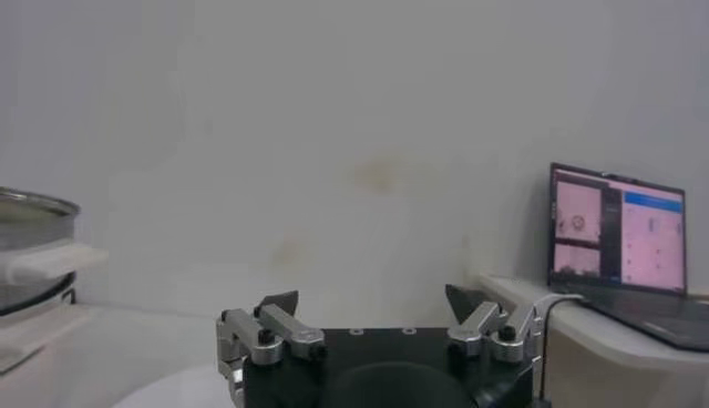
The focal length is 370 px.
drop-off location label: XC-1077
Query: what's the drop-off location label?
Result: the drop-off location label is XC-1077.
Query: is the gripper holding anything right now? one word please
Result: no
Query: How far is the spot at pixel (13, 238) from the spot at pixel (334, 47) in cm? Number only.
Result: 55.1
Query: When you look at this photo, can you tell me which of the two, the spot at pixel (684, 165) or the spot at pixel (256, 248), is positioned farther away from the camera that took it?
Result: spot at pixel (684, 165)
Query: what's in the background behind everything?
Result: a plain whitish wall with faint stains
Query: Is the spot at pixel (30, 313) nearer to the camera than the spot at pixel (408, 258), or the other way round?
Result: spot at pixel (30, 313)
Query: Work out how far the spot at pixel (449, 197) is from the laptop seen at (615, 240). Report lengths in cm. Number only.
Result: 34.3
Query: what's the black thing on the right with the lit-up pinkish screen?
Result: it's an open laptop.
